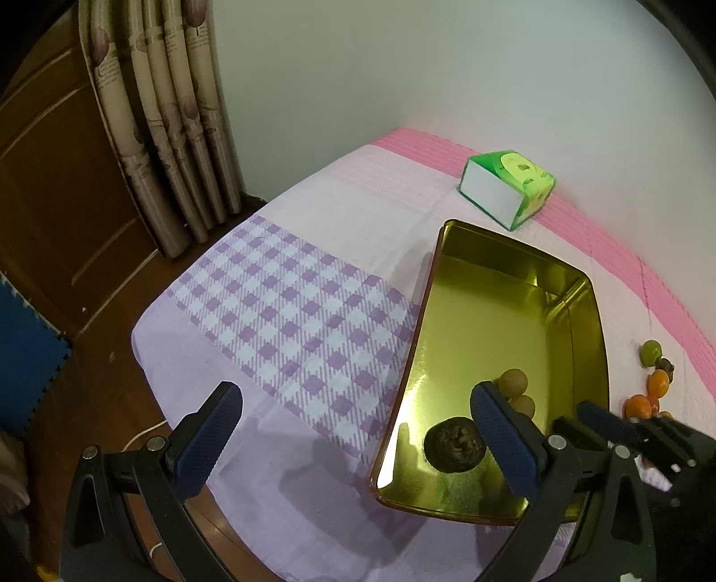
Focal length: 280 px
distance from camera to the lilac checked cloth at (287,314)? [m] It's about 0.234 m away.
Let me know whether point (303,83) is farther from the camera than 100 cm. No.
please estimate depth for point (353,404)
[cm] Point (353,404) sits about 19.3 cm away.
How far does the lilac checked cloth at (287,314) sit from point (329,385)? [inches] They're about 2.9 in apart.
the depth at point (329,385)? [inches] Approximately 7.9 in.
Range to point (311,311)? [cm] The depth is 23.6 cm.
